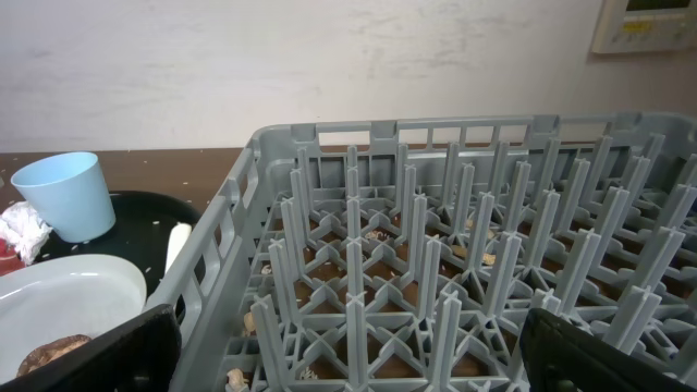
Say whether the blue cup is less than 28 centimeters from the pincer tips.
A) No B) Yes
A
What lateral offset separates the plate at 73,295 from the gripper's fingertips?
A) left 25 centimeters B) right 25 centimeters
A
How far ahead of the fingertips, in the direction they point, is the plate at 73,295?
A) 10 centimeters B) 5 centimeters C) 18 centimeters D) 33 centimeters
C
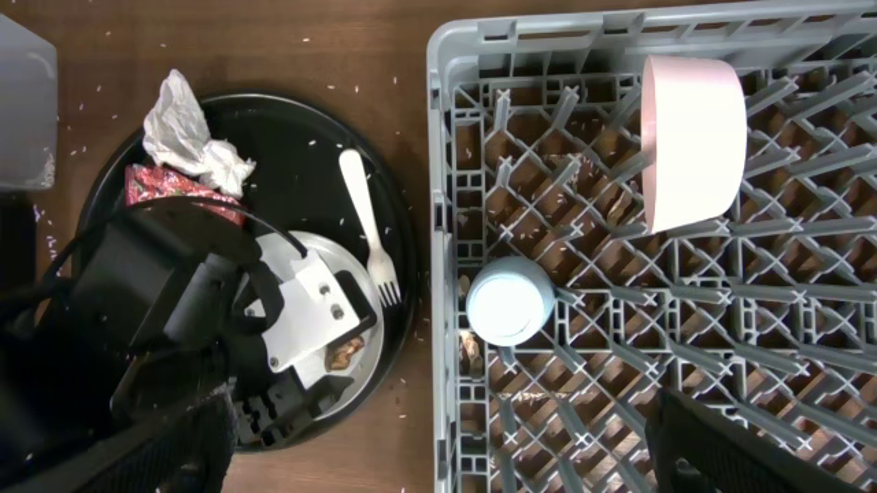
Say whether the white fork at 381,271 is less than 20 centimeters from the pincer tips.
A) Yes B) No
B
